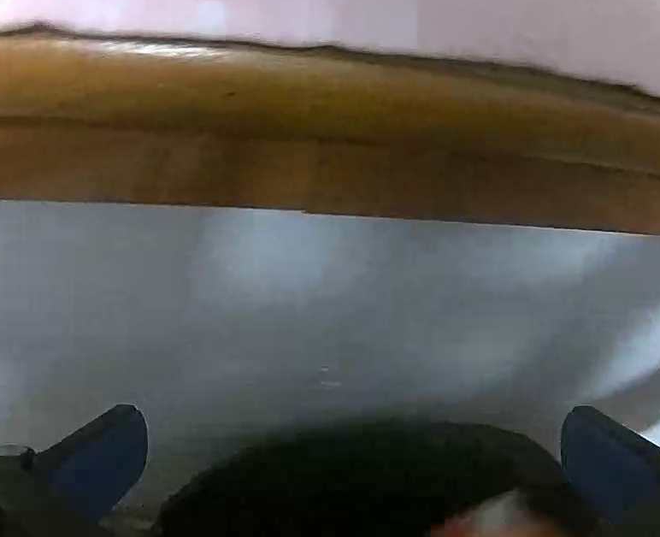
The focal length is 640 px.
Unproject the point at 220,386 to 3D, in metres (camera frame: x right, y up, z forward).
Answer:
(-0.053, -0.058, 0.308)

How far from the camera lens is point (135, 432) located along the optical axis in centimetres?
12.9

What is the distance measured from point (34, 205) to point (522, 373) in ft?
0.92

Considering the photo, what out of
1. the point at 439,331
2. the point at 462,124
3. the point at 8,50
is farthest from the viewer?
the point at 439,331

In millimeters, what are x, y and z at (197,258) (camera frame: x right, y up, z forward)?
(-46, 3, 223)

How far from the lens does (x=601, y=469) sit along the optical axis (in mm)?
111

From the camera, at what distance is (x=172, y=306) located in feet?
0.80

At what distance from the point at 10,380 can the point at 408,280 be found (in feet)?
0.62

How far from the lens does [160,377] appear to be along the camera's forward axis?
291mm

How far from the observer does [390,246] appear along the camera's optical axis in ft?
0.78

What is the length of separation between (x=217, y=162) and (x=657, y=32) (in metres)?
0.15

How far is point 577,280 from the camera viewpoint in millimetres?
286

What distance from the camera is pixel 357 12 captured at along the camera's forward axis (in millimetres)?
138

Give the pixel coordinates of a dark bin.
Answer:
(327, 486)

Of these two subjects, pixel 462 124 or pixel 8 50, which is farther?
pixel 462 124

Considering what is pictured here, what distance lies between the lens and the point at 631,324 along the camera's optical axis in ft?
1.11

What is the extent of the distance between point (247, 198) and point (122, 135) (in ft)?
0.15

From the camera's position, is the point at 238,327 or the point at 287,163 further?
the point at 238,327
